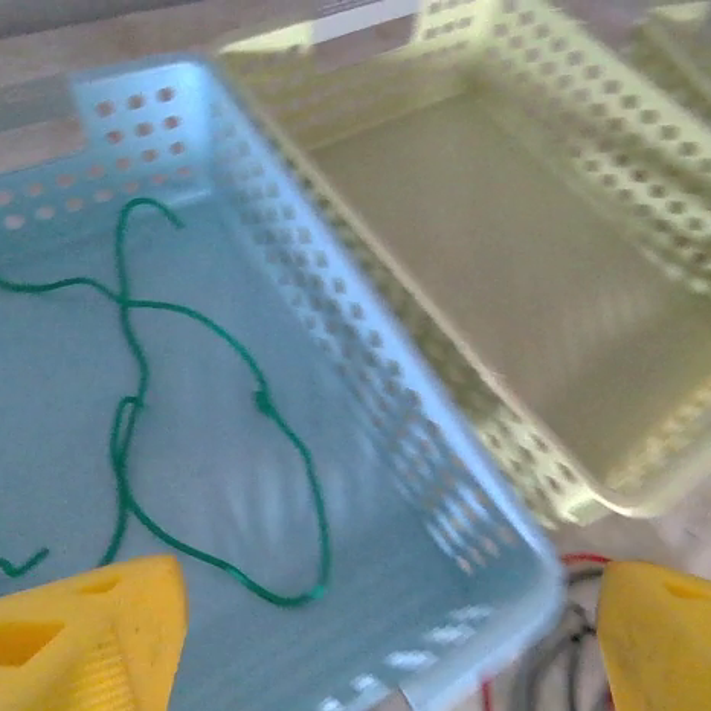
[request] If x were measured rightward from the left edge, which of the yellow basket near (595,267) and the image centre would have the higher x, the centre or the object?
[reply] The object
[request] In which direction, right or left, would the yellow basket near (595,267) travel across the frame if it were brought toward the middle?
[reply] Left
